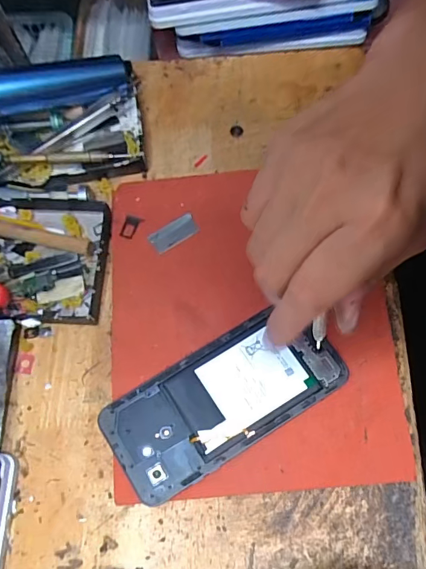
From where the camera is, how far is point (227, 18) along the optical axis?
442mm

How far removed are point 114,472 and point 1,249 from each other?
0.200 metres

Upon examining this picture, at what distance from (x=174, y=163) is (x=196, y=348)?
0.166m

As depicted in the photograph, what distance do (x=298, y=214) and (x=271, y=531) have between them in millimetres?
198

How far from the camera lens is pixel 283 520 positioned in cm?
25.9

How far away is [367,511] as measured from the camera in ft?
0.837

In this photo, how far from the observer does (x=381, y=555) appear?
0.241 metres

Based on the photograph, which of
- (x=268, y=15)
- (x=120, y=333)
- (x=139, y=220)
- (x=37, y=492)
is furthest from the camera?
(x=268, y=15)

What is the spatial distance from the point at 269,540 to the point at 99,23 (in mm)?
592

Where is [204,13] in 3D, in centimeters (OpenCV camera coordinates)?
(-0.4, -22.3, 44.1)

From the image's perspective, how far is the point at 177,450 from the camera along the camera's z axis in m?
0.275

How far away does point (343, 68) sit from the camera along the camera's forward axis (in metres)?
0.427

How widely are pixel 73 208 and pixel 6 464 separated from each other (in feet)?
0.662

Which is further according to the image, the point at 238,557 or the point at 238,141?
the point at 238,141

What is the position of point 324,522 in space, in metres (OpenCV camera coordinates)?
(0.074, 0.156, 0.255)

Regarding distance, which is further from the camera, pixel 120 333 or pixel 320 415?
pixel 120 333

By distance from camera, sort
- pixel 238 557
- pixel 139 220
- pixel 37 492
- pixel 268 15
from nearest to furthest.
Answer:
pixel 238 557 → pixel 37 492 → pixel 139 220 → pixel 268 15

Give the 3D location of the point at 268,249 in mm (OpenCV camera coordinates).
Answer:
(28, -14, 221)

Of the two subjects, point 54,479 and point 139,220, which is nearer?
point 54,479

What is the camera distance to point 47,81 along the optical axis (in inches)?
15.18

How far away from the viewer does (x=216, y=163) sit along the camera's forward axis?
394 millimetres

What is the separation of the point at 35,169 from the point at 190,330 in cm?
19.0

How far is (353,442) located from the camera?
27.3cm
